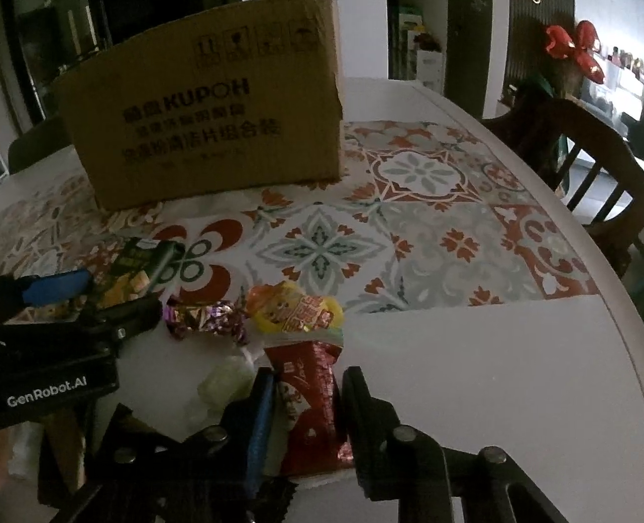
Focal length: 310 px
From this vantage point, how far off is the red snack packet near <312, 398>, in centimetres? roughly 9.8 centimetres
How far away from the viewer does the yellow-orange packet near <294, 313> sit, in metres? roughly 0.133 metres
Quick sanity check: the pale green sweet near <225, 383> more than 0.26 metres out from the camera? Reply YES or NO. NO
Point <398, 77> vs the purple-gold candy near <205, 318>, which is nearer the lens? the purple-gold candy near <205, 318>
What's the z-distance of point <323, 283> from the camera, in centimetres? roughly 16.8 centimetres
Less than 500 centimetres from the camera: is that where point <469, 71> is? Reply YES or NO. YES
